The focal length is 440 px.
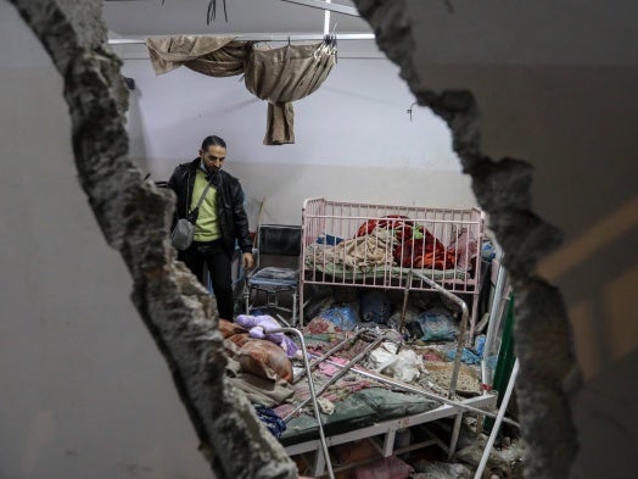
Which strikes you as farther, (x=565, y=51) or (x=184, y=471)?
(x=184, y=471)

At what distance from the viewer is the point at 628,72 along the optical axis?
2.62 feet

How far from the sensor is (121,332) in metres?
1.18

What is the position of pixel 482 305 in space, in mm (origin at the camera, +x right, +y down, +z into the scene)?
(1861, 746, 4829)

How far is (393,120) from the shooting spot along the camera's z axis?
5405 mm

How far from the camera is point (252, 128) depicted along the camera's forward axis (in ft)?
18.8

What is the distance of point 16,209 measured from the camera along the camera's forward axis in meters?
1.22

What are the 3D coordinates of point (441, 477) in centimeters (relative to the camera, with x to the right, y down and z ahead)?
(84, 163, 294)

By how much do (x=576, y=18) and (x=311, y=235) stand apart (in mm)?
4596

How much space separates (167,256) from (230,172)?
4831mm

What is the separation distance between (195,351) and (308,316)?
3.96m

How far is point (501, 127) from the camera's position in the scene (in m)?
0.85

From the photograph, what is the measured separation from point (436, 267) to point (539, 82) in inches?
154

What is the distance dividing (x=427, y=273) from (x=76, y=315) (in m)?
3.77

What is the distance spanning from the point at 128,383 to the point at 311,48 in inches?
140

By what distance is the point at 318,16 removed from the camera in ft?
17.0

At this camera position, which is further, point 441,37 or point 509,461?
point 509,461

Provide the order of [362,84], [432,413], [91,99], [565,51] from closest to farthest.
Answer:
[565,51], [91,99], [432,413], [362,84]

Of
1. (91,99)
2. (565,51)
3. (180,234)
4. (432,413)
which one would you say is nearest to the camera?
(565,51)

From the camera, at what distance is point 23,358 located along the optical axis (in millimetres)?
1308

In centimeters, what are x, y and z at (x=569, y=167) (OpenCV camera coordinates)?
(50, -14, 84)

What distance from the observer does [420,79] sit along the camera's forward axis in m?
0.88

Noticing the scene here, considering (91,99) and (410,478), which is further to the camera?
(410,478)
